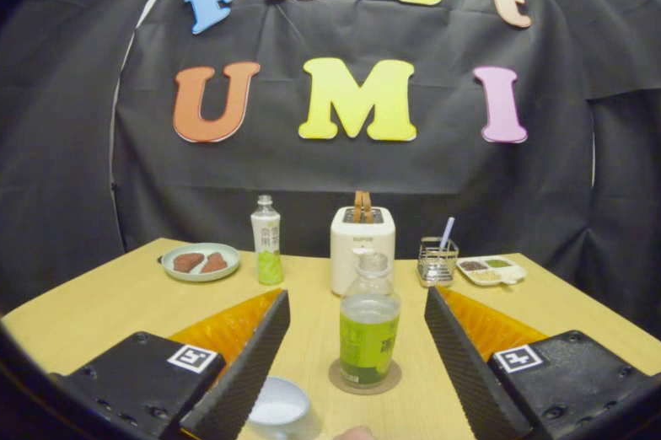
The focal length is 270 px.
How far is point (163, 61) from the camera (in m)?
0.707
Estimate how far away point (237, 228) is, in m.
0.780
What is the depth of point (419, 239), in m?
0.810
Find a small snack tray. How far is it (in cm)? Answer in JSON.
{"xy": [490, 269], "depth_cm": 61.1}
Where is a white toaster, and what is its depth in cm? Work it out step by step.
Pixel: (358, 237)
Edge pixels: (330, 250), (394, 250)
Span in pixels = 394 - 330 = 64 px
True span ≈ 12.2 cm
Depth = focal length * true span / span in pixels = 270 * 12.2 / 64 = 51.5 cm
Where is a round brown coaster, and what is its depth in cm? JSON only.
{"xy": [392, 378], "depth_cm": 27.4}
